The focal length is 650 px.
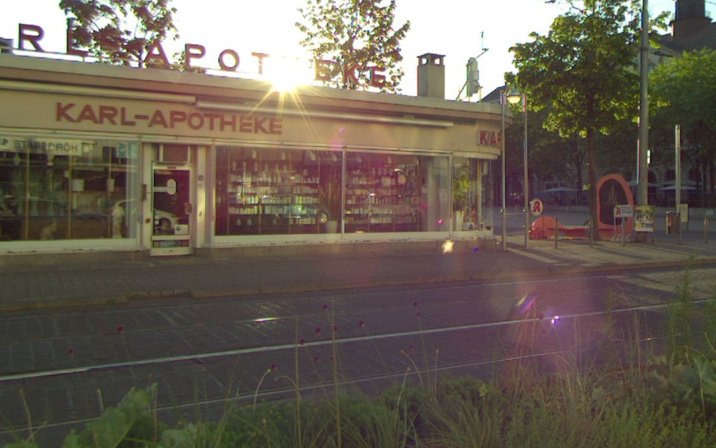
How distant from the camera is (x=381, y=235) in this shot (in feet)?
57.5

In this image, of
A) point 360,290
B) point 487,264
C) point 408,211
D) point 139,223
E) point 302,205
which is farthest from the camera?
point 408,211

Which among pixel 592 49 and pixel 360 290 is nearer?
pixel 360 290

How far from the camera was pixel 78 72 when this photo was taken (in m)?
13.6

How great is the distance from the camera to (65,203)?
14.6 meters

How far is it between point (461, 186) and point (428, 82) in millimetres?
3150

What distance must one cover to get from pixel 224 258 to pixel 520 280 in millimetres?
6434

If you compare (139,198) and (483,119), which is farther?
(483,119)

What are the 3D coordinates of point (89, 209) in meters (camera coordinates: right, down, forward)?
(-5.88, -0.34, 14.88)

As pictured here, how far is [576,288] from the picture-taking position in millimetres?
10416

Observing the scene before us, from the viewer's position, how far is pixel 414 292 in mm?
10114

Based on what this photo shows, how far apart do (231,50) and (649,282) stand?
10.3 metres

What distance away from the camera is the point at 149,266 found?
12985mm

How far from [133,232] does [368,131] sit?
6.22 meters

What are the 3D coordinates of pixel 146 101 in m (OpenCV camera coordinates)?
(-4.63, -2.61, 14.62)

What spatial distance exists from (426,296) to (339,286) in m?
1.60

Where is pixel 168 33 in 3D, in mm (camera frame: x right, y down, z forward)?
(-8643, -8405, 30230)

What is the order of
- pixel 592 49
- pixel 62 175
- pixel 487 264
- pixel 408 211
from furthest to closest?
pixel 408 211
pixel 592 49
pixel 62 175
pixel 487 264

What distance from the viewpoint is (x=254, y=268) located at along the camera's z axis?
42.4ft

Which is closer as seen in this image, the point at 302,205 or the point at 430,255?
the point at 430,255

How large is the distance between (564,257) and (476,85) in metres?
6.21

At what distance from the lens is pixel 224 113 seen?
1539 cm

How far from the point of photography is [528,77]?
22.4 m
